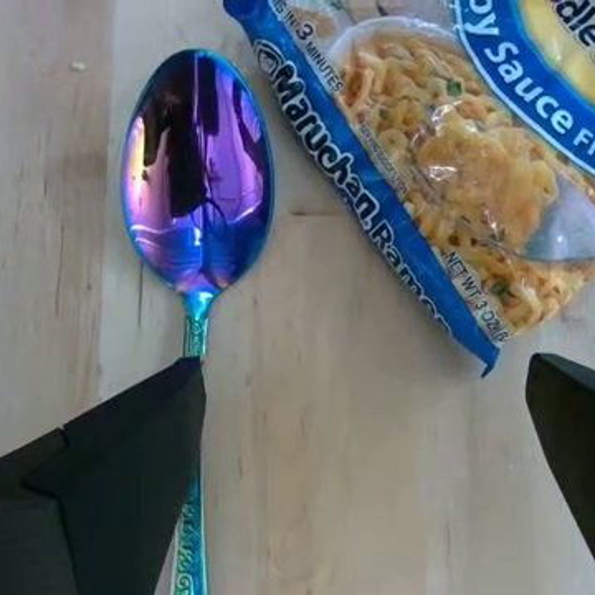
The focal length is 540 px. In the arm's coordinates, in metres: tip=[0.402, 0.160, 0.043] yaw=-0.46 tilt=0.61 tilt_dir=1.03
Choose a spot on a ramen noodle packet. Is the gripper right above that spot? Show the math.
Ramen noodle packet: at (506, 133)
Spot straight below the gripper: (356, 401)
Offset right in the picture ≈ 0.039 m
Offset up in the picture ≈ 0.071 m
Picture right, in the arm's axes = (cos(yaw), sin(yaw)) = (cos(-0.46), sin(-0.46)) = (0.896, -0.444)
Picture up, in the arm's axes = (-sin(yaw), cos(yaw)) = (0.444, 0.896)
Move = offset right × picture right + offset up × picture up = 0.039 × (0.896, -0.444) + 0.071 × (0.444, 0.896) = (0.066, 0.046) m
Target = tip + move = (0.402, 0.160) + (0.066, 0.046) = (0.468, 0.206) m
Distance to move = √(0.066² + 0.046²) = 0.080 m
Lined up (within 0.02 m)? 0.080 ≥ 0.02, so no
